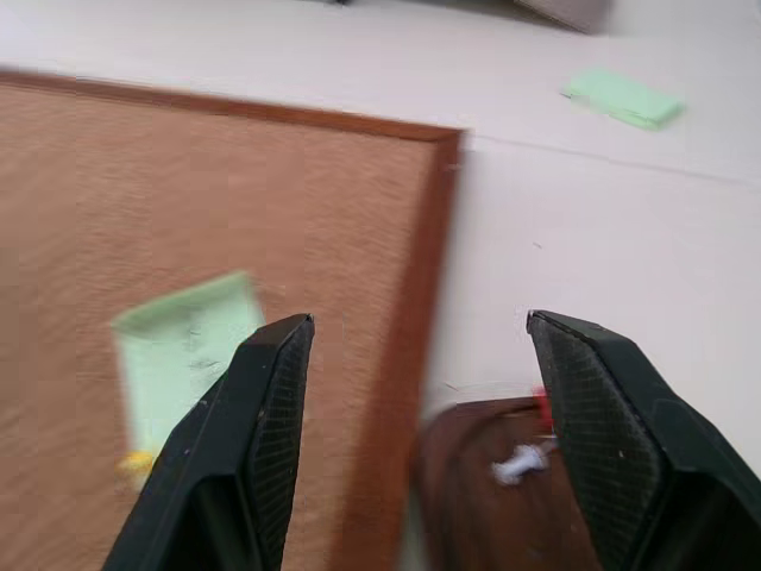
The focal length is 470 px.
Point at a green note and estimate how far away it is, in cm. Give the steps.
Location: (611, 94)
Opposite edges: (574, 78), (671, 118)
Span in pixels = √((671 - 574)² + (118 - 78)²) = 105 px
True span ≈ 7.9 cm
Distance from the camera = focal length × true span / span in pixels = 470 × 7.9 / 105 = 35.4 cm
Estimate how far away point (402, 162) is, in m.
0.256
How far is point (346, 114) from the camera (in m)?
0.286
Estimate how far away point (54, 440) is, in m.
0.147
